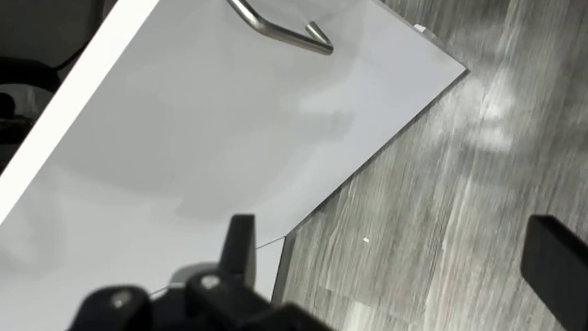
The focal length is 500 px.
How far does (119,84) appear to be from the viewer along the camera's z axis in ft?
0.858

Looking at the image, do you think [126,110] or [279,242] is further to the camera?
[279,242]

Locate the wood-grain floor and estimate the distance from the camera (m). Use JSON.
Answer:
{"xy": [467, 154], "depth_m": 0.958}

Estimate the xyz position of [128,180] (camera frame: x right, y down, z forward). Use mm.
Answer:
(-118, 11, 356)

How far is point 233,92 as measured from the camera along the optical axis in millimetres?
353

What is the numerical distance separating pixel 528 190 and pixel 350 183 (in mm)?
341

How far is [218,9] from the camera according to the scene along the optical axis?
0.264 m

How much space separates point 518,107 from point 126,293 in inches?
36.67

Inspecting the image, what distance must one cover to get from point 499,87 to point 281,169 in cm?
53.2

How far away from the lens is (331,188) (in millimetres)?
945

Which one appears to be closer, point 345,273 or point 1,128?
point 1,128

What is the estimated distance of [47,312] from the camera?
1.521 ft

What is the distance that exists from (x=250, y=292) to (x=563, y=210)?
931 millimetres

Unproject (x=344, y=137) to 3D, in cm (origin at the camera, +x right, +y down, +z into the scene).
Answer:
(6.9, -3.7, 68.0)

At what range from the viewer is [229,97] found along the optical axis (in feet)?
1.165

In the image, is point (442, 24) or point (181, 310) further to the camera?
point (442, 24)

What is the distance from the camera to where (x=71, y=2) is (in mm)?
1065

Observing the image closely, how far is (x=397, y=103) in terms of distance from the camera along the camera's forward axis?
722 millimetres
